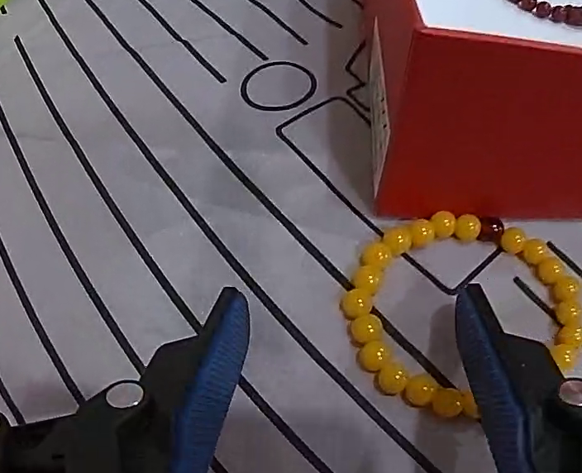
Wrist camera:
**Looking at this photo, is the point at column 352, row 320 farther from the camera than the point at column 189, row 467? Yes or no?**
yes

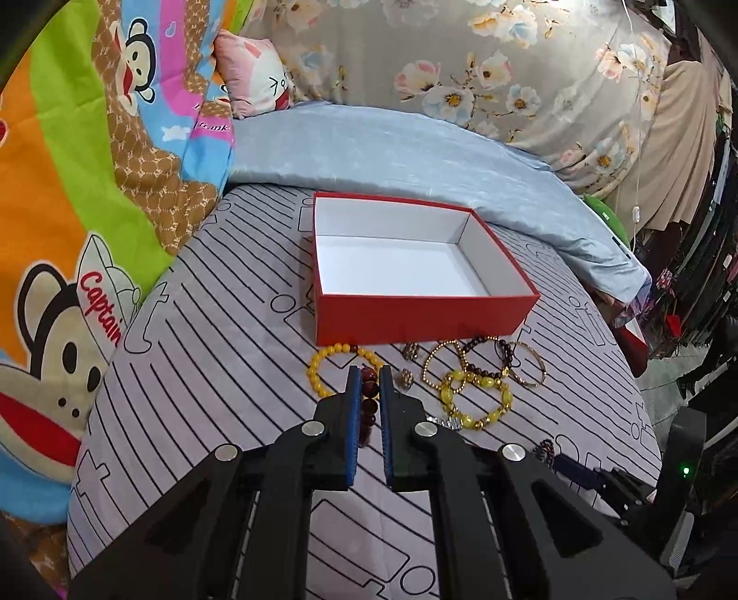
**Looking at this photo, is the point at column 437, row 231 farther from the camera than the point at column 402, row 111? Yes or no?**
no

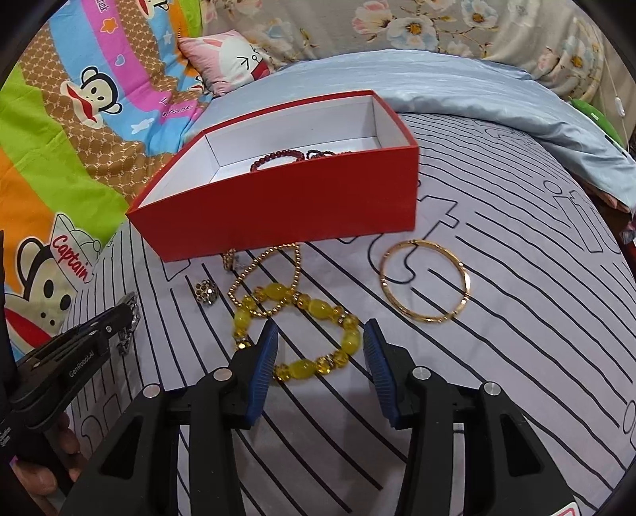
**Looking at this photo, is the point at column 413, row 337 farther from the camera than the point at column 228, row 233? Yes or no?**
no

